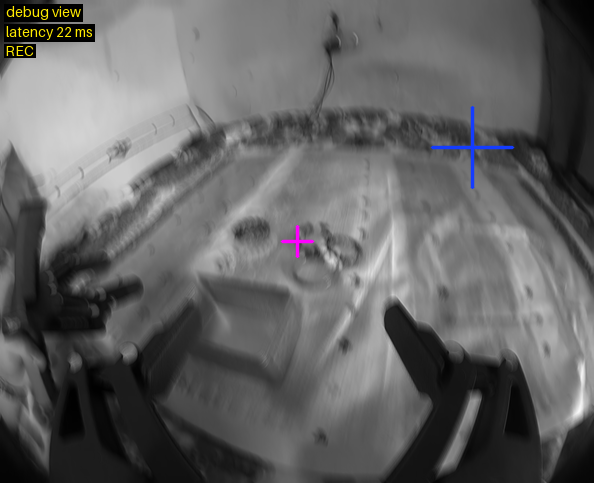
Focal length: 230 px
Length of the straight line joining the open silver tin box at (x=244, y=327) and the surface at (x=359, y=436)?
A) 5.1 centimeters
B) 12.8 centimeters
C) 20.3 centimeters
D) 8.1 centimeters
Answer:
C)
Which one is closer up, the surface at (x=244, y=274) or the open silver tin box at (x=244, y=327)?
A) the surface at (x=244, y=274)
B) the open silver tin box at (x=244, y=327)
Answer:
B)
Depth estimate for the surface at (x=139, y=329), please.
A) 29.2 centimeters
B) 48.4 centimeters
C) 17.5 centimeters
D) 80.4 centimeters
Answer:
A)
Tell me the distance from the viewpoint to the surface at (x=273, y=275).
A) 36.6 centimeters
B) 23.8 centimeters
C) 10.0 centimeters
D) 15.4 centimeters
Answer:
A)
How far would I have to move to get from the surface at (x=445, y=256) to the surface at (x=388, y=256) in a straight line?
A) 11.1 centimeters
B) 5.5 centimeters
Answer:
A)
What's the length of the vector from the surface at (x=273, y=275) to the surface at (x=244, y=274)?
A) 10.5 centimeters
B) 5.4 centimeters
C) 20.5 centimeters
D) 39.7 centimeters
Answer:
B)
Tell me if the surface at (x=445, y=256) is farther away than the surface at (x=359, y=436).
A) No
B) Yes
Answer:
B)
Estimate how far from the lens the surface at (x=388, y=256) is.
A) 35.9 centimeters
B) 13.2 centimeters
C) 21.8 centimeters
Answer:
A)
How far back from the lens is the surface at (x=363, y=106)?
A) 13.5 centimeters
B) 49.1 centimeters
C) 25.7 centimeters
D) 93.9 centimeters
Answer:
D)
